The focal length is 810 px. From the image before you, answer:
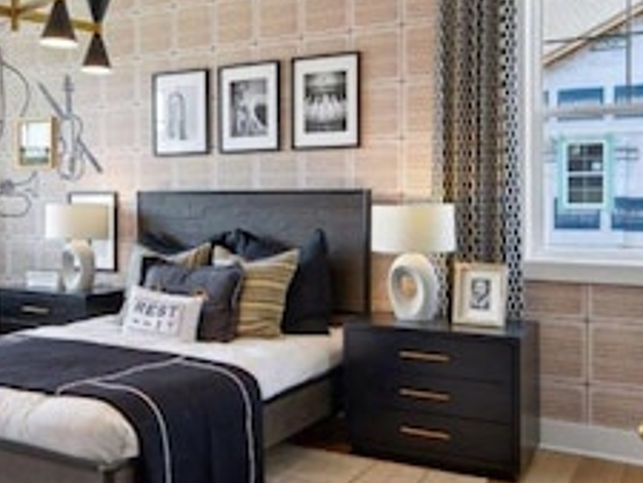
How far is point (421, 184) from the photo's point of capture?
171 inches

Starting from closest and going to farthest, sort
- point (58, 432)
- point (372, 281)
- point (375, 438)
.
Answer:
point (58, 432) < point (375, 438) < point (372, 281)

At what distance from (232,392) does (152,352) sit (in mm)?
561

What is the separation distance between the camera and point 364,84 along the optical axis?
14.7 ft

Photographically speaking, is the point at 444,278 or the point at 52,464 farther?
the point at 444,278

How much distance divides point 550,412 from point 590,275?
703 millimetres

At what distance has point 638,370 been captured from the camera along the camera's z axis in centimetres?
394

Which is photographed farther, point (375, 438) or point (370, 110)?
point (370, 110)

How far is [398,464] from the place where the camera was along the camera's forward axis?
3717 mm

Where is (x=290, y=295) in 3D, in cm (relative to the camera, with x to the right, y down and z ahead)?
(-18, 29, 416)

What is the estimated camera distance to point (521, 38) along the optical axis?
4159 mm

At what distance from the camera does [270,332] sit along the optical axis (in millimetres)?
3920

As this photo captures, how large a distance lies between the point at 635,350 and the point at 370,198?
58.9 inches

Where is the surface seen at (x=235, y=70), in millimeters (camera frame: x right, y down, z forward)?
(-528, -1006, 4817)

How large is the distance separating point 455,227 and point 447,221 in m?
0.30

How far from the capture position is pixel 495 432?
3.57 metres

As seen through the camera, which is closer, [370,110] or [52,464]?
[52,464]

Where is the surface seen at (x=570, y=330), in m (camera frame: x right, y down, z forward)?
(1.19, 0.44, 4.07)

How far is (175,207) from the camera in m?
4.95

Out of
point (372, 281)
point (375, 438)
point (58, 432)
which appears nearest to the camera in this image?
point (58, 432)

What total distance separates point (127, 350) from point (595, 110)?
251 centimetres

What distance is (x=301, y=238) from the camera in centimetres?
450

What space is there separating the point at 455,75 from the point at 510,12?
382mm
